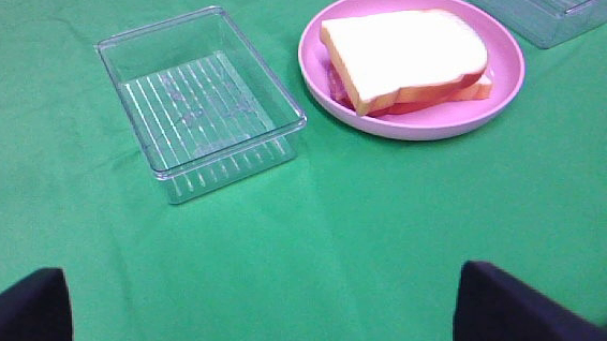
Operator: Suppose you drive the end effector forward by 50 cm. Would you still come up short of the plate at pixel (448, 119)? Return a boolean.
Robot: False
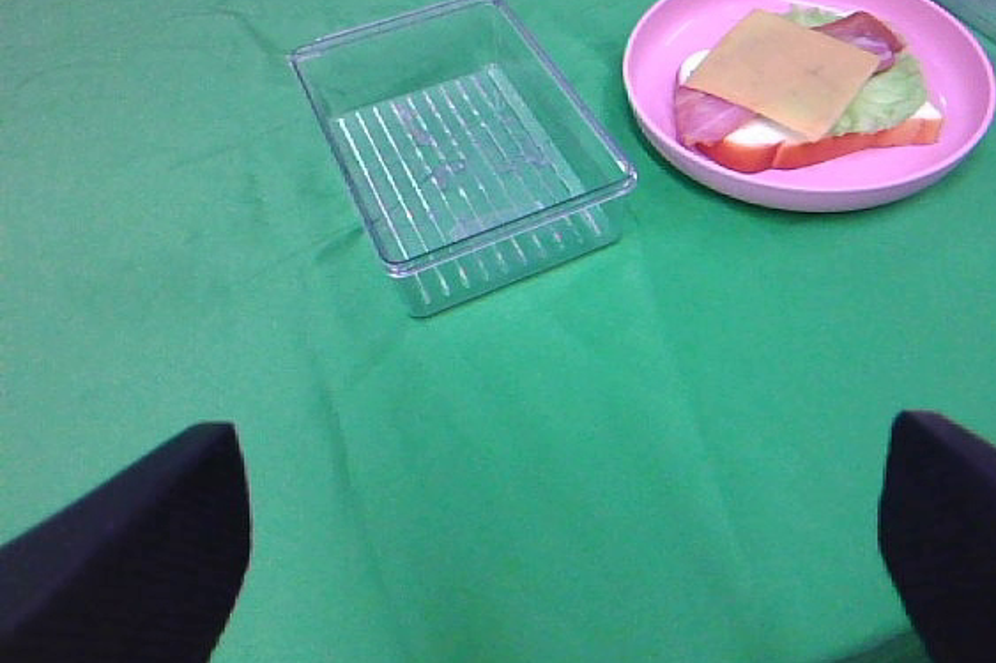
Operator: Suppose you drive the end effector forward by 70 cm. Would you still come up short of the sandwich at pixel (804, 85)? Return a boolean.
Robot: False
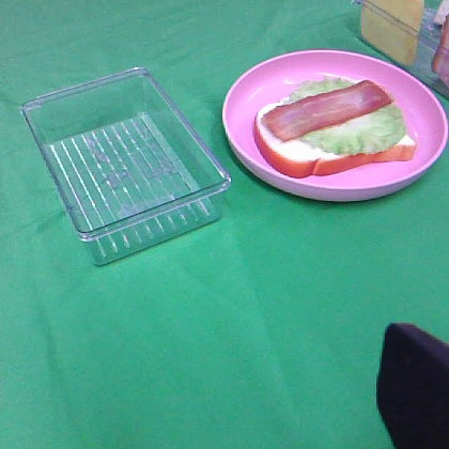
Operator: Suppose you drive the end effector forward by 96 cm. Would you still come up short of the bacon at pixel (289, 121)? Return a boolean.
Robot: False
